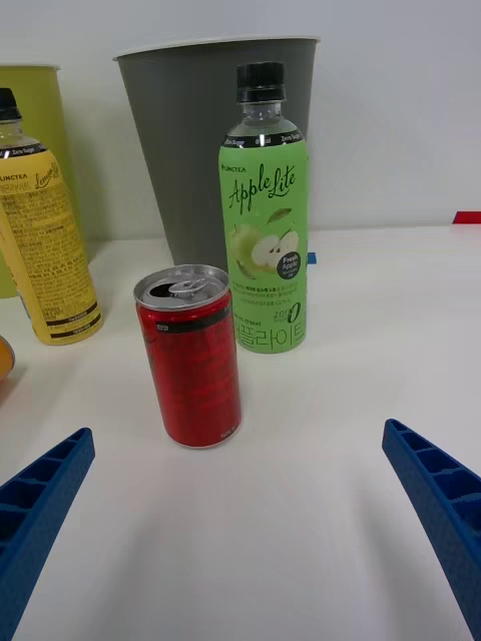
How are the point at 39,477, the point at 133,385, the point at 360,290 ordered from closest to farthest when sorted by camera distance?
the point at 39,477 → the point at 133,385 → the point at 360,290

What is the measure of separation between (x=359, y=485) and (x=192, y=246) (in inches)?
11.86

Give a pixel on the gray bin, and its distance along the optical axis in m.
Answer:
(190, 150), 0.369 m

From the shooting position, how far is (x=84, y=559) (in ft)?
0.638

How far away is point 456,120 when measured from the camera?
50.2 centimetres

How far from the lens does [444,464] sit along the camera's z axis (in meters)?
0.120

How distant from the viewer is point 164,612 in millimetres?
172

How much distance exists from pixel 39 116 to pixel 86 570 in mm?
423

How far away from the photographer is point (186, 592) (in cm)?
17.8

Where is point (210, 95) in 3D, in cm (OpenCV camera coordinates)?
(-2.4, -19.4, 33.6)

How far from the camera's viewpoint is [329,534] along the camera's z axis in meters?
0.197

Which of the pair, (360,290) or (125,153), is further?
(125,153)

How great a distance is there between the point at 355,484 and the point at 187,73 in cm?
33.6

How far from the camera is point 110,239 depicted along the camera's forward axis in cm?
61.7

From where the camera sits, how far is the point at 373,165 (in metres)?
0.539

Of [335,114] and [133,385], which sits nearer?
[133,385]

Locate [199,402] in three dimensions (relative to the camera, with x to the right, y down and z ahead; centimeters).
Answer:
(-2.2, 4.6, 22.4)

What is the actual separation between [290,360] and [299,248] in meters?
0.091
